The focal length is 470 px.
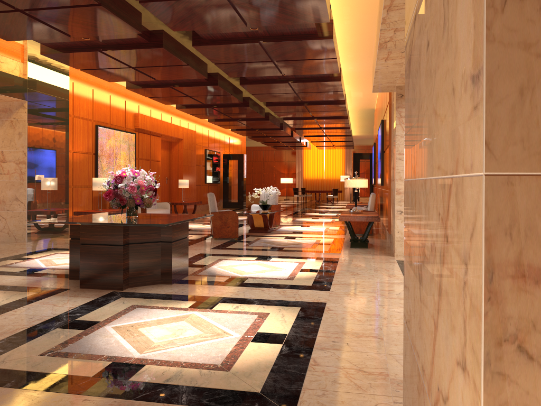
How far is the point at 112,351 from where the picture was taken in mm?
3251

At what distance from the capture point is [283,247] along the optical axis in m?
8.54

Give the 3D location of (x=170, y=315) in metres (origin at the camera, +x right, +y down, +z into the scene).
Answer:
(-0.88, 1.16, 4.15)

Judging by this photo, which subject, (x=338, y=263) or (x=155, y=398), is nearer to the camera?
(x=155, y=398)

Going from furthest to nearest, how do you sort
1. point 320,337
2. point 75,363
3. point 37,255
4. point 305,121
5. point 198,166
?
point 198,166, point 305,121, point 37,255, point 320,337, point 75,363

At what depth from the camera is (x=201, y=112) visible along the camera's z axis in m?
14.0

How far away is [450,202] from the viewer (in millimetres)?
979

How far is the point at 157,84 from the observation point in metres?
10.4

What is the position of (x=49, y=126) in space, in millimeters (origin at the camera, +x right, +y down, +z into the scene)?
(-4592, -1197, 9724)

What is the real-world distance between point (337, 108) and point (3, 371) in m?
11.3

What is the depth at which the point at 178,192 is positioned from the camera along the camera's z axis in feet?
55.3

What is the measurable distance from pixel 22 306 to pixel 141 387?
234cm

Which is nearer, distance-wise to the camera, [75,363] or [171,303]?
[75,363]

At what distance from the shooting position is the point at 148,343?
342cm

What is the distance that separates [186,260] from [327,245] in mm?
3776

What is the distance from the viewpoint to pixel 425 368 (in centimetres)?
134

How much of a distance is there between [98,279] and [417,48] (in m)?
4.54

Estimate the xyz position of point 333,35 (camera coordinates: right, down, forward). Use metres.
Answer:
(0.91, -2.17, 6.83)

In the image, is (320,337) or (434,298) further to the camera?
(320,337)

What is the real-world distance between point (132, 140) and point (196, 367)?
11.1 m

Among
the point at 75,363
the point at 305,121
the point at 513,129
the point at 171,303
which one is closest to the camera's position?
the point at 513,129

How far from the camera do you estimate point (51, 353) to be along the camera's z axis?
126 inches

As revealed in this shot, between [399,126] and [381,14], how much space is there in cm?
318
